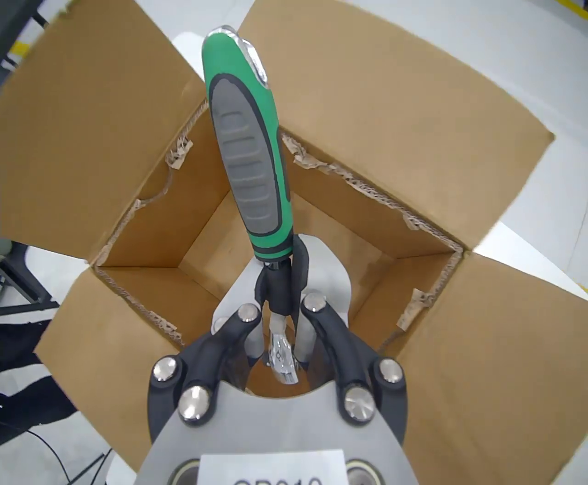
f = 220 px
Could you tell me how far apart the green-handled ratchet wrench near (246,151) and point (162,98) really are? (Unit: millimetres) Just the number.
185
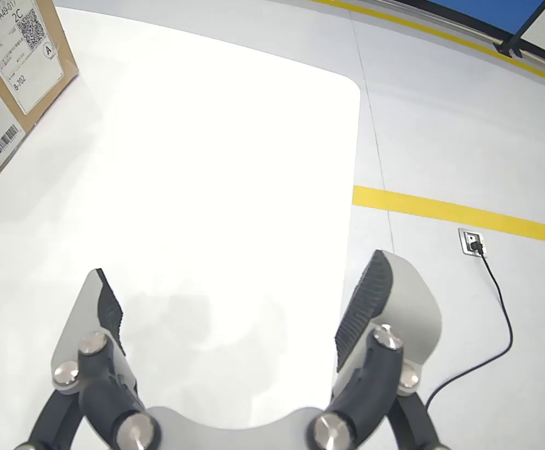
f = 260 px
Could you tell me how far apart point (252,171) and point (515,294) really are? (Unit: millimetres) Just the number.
1218
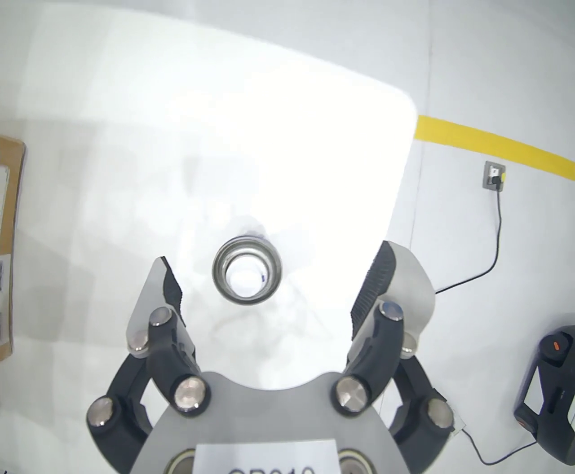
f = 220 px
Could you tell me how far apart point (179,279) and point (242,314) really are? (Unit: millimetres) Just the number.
76
